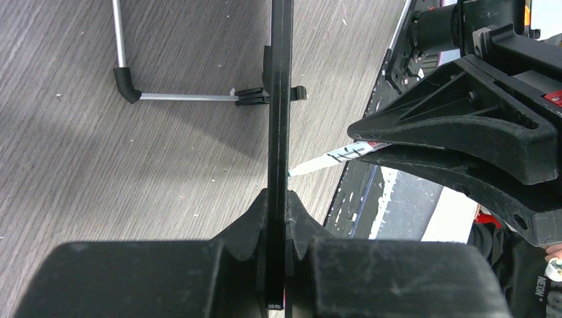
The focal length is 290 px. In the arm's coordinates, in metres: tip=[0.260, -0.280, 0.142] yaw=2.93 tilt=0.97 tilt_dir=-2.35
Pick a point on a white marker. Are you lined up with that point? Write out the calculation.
White marker: pixel (360, 148)
Spot straight below the gripper: (186, 169)
Error right in the image ≈ 0.075 m
Error up in the image ≈ 0.021 m
Image right, in the arm's axes = (cos(yaw), sin(yaw)) = (cos(2.93), sin(2.93)) = (-0.978, 0.210)
Image up, in the arm's axes = (-sin(yaw), cos(yaw)) = (-0.210, -0.978)
Move = error right × image right + error up × image up = 0.075 × (-0.978, 0.210) + 0.021 × (-0.210, -0.978) = (-0.078, -0.005) m
New position = tip + move = (0.260, -0.280) + (-0.078, -0.005) = (0.182, -0.285) m
Length of the move = √((-0.078)² + (-0.005)²) = 0.078 m
Lined up (within 0.02 m)? 0.078 ≥ 0.02, so no
